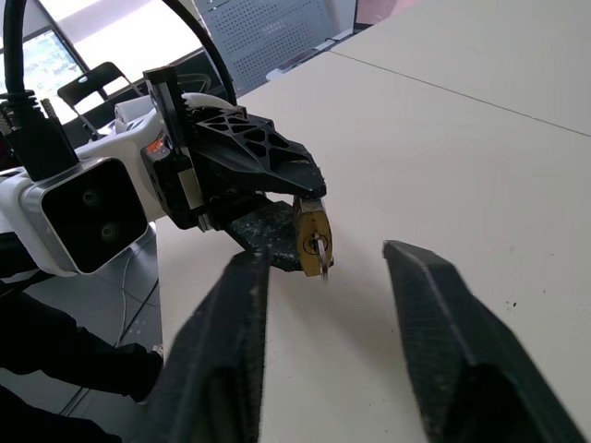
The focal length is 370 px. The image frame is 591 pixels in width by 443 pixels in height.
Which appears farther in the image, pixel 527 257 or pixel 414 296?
pixel 527 257

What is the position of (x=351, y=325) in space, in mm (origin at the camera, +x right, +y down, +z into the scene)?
(38, 65, 226)

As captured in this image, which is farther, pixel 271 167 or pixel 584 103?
pixel 584 103

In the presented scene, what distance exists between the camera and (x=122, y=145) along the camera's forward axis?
0.518 ft

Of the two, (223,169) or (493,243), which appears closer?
(223,169)

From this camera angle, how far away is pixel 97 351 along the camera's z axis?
0.893 m

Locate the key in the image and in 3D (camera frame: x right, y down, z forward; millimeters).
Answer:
[320, 254], at (10, 11, 122)

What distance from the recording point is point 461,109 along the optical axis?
1.170 feet

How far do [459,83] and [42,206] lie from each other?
1.341ft

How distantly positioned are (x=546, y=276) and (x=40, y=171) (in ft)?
0.832

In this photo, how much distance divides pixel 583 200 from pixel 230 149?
23.0 cm

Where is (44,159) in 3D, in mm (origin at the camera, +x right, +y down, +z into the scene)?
(-92, -23, 134)

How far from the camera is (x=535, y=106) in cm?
31.5

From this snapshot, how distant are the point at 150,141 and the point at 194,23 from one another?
69 millimetres

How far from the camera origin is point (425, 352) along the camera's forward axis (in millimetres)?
71

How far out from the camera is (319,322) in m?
0.236

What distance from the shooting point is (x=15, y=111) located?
126 mm

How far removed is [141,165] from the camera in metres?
0.165
